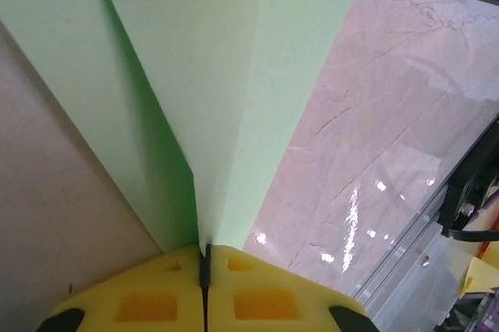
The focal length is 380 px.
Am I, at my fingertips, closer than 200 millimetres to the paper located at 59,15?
yes
